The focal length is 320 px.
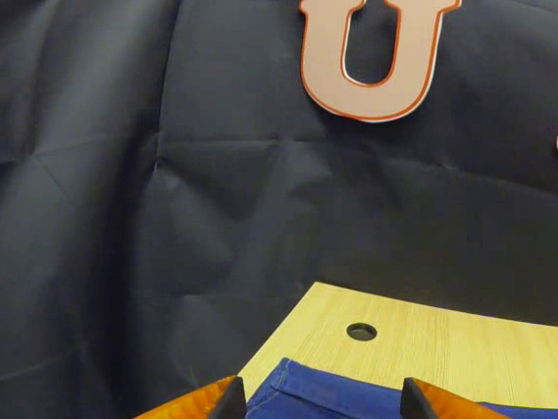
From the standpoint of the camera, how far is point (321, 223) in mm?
603

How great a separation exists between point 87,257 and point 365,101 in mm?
534

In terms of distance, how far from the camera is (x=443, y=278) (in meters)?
0.520

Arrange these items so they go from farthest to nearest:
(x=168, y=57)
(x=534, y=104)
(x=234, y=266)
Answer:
(x=234, y=266), (x=168, y=57), (x=534, y=104)

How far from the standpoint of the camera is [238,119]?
53.1 centimetres

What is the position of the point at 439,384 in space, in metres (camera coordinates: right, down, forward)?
(0.226, 0.283, 0.341)

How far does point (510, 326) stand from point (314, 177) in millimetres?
516

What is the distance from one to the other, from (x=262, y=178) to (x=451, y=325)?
18.63 inches

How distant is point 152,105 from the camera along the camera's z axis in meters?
0.499

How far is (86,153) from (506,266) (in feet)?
2.431

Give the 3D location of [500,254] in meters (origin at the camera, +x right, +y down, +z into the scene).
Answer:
(0.389, 0.080, 0.448)

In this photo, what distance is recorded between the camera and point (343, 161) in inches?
21.32

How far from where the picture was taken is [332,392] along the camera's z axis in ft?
1.077

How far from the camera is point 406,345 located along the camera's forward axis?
43.9cm

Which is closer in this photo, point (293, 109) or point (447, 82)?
point (447, 82)

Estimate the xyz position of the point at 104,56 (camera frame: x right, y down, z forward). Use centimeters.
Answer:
(-29.0, -28.8, 39.2)

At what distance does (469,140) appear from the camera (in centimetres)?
42.8

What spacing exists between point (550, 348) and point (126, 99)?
3.017 ft

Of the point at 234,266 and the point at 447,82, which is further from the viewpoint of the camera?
the point at 234,266

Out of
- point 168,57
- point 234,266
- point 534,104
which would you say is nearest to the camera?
point 534,104

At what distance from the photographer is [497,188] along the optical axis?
424 mm

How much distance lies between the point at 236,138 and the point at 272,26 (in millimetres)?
245
